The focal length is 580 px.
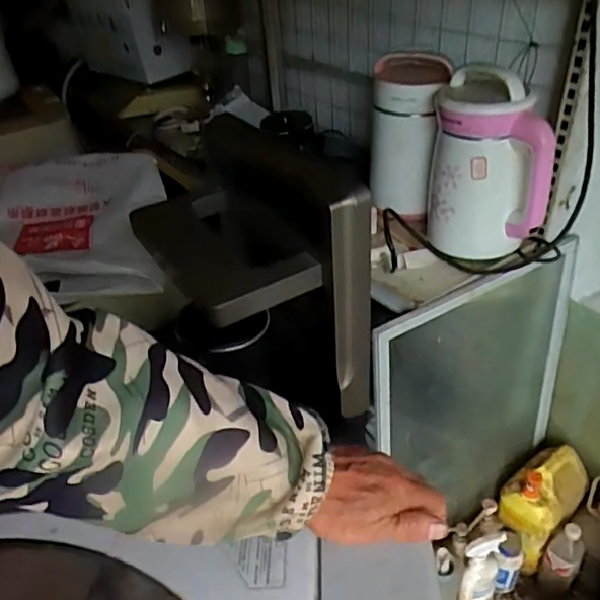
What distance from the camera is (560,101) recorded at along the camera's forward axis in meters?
0.890

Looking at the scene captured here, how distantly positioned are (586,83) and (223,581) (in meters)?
0.837

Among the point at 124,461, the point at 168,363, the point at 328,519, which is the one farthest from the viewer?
the point at 328,519

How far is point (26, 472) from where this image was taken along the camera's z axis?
338 millimetres

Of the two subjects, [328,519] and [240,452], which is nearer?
[240,452]

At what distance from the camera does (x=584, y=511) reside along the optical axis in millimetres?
1198

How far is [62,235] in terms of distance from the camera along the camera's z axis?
3.086ft

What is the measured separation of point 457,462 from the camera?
1.218 m

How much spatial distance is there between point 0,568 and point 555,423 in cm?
112.6

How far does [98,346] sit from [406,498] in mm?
264

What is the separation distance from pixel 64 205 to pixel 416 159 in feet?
2.020

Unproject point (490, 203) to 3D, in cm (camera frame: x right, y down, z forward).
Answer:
(30.7, -15.6, 93.1)

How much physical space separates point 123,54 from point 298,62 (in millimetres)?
588

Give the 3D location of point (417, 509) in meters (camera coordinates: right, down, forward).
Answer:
(0.093, 0.167, 0.459)

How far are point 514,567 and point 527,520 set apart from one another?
0.373 ft

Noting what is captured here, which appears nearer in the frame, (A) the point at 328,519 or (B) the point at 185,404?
(B) the point at 185,404

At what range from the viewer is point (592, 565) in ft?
4.077

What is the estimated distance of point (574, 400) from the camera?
1.227 metres

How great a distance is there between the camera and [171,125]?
1442mm

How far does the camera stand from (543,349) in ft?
3.844

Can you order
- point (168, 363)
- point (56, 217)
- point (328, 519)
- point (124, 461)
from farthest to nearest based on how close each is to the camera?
1. point (56, 217)
2. point (328, 519)
3. point (168, 363)
4. point (124, 461)

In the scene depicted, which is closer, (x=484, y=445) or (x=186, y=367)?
(x=186, y=367)

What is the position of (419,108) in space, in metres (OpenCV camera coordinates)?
(0.196, -0.315, 0.949)
